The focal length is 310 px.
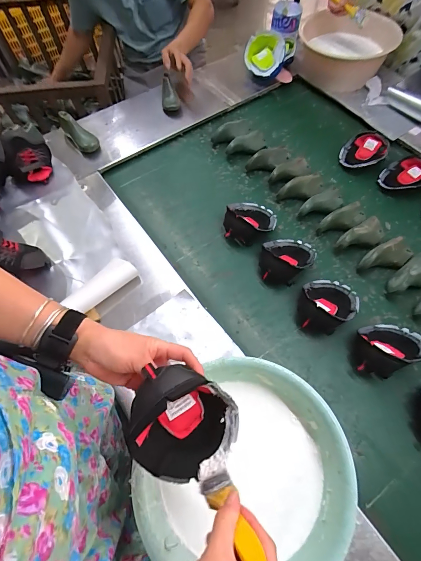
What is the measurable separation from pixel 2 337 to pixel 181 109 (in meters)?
0.87

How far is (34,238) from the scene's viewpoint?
75.2cm

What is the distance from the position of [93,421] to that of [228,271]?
1.420 feet

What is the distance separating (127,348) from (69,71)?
1.62 meters

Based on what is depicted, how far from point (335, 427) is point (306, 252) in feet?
1.35

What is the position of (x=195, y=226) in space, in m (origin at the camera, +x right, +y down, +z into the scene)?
(-0.041, -0.141, 0.813)

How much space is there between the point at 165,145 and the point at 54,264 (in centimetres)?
50.0

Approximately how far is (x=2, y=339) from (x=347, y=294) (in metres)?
0.64

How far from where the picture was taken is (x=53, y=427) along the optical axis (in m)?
0.29

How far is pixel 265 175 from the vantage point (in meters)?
0.89

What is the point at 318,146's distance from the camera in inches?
37.55

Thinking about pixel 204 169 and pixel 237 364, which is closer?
pixel 237 364

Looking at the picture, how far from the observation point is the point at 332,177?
2.894 ft

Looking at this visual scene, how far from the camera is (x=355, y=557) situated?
0.48 metres

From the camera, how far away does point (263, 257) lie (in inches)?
28.05

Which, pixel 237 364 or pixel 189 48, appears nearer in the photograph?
pixel 237 364

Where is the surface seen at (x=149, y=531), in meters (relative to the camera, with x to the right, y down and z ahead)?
(-0.080, 0.328, 0.403)

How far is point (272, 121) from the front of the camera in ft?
3.35

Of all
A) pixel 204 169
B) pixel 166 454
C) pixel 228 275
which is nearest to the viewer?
pixel 166 454

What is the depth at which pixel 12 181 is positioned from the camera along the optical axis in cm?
83.0

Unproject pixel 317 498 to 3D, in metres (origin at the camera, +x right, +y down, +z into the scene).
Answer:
(0.162, 0.327, 0.464)

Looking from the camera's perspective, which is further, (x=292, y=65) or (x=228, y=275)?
(x=292, y=65)

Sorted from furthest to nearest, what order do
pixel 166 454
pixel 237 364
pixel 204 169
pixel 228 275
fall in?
1. pixel 204 169
2. pixel 228 275
3. pixel 237 364
4. pixel 166 454
